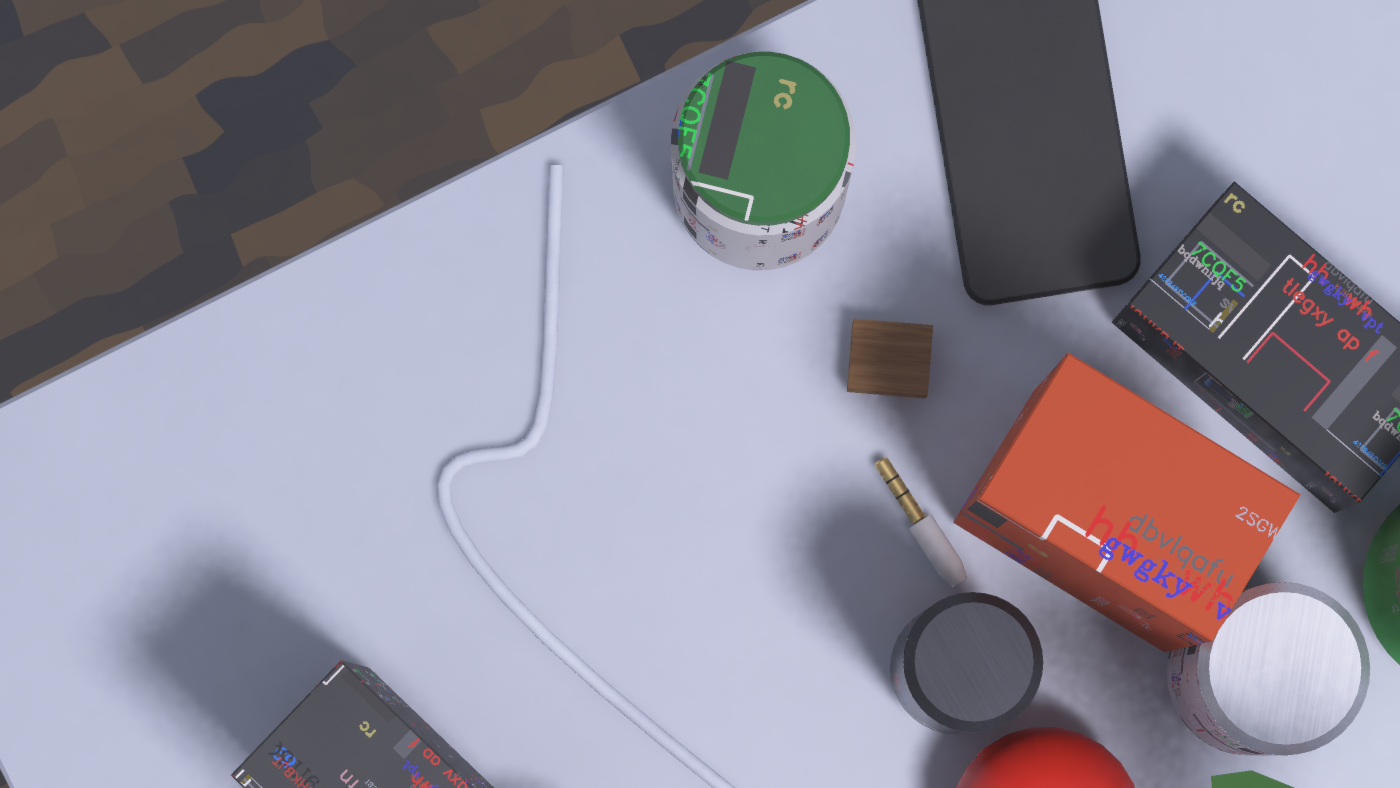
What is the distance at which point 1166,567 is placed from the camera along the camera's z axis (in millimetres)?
1656

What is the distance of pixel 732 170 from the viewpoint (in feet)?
5.558

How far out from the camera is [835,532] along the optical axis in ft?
6.013

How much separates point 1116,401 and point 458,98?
3.529 feet

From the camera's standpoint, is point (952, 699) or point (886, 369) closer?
point (952, 699)

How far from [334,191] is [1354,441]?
40.85 inches

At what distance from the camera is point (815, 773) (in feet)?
5.986

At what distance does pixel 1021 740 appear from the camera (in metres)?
1.774

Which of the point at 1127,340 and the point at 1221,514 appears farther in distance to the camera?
the point at 1127,340

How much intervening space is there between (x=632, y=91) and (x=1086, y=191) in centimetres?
19.1

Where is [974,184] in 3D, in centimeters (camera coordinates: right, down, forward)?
(11.3, -8.6, 183.6)

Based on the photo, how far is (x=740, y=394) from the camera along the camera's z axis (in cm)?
183.7

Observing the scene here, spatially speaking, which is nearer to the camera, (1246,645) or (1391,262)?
(1246,645)

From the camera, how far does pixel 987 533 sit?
5.849ft

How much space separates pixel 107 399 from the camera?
183.7 cm

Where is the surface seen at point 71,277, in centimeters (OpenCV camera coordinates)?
(-37.5, -6.9, 267.0)

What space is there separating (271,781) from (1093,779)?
0.326m
